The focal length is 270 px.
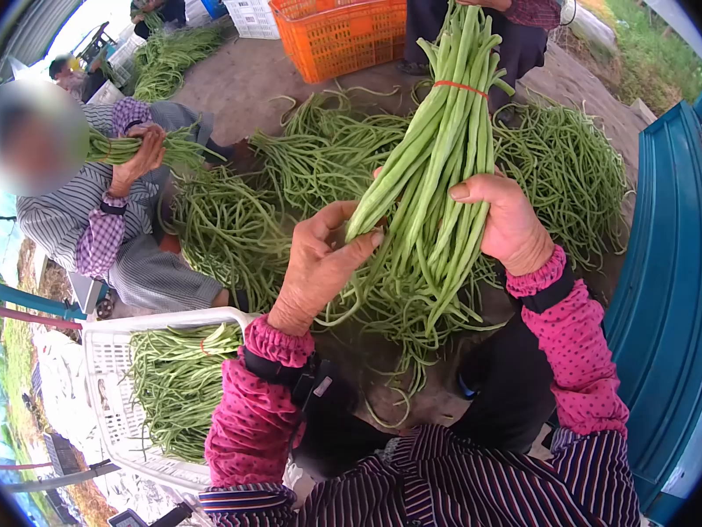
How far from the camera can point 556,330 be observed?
20.9cm

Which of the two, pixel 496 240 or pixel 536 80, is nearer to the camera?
pixel 496 240

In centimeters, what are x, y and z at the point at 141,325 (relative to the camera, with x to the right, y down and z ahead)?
(-53.2, 16.0, 52.0)

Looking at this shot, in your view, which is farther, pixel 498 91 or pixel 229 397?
pixel 498 91

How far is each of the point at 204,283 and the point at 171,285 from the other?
89 millimetres

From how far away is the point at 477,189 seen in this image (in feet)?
0.629

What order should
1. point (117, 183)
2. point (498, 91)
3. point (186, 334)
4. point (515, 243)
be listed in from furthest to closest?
point (498, 91) → point (186, 334) → point (117, 183) → point (515, 243)

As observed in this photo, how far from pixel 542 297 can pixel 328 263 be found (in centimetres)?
21.4

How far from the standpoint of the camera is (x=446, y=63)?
157 millimetres

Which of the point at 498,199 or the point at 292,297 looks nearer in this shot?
the point at 498,199

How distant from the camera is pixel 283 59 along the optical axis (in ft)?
3.196

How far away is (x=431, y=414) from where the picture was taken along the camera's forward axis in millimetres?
633

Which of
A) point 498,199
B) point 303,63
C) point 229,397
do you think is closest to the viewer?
point 498,199

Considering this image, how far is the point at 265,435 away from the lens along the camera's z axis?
24.3cm

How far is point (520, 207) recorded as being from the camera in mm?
187

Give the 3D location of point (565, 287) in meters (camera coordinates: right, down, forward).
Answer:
(0.215, 0.026, 0.207)

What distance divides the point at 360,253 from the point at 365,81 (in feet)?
3.405

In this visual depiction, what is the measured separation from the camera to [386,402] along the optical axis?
2.140 feet

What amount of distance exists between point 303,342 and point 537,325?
246 millimetres

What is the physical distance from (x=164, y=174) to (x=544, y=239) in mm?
929

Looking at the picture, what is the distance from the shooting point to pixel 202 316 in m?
0.468

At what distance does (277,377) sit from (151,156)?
1.618 feet

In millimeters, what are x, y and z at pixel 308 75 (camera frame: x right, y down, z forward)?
(-162, -724, 849)
